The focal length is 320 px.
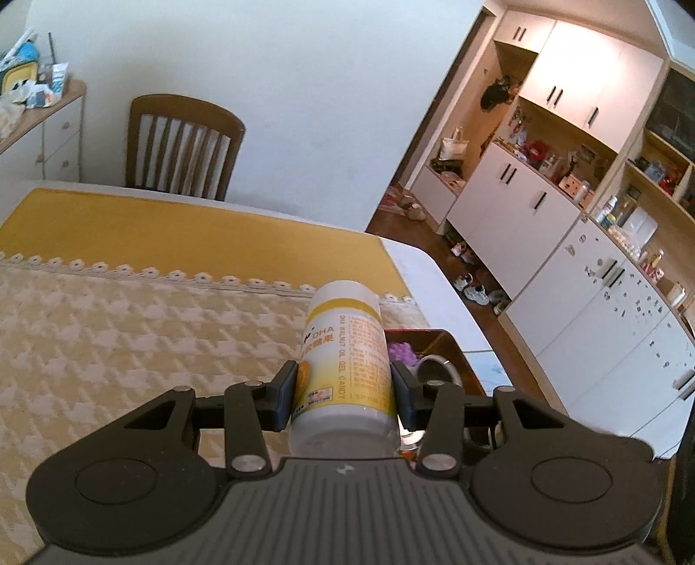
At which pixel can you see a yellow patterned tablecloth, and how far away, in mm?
[130, 339], 277 mm

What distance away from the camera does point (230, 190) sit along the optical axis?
1.150 metres

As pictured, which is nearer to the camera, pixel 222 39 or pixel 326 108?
pixel 222 39

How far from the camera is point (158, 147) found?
92.0 centimetres

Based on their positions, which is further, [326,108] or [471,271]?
[471,271]

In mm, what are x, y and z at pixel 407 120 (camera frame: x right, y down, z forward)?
(250, -669, 1147)

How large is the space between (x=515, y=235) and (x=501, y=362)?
872 millimetres

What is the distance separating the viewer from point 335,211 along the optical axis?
137.6 cm

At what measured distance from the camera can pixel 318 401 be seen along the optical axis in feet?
0.354

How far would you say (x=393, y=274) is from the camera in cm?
55.2

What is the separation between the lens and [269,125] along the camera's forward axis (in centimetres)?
102.3

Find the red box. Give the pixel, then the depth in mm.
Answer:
(452, 348), 386 mm

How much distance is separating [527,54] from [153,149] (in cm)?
275.5

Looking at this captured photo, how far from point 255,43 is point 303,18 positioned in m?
0.179

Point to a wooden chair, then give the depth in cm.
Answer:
(183, 148), 95.3 cm

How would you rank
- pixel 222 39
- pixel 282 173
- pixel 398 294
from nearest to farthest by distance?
1. pixel 398 294
2. pixel 222 39
3. pixel 282 173

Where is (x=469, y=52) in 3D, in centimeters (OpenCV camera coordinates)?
(114.5, -216.6, 222.2)

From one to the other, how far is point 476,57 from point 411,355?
3.027 meters

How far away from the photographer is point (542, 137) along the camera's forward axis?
6.679 feet

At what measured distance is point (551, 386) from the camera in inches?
65.05
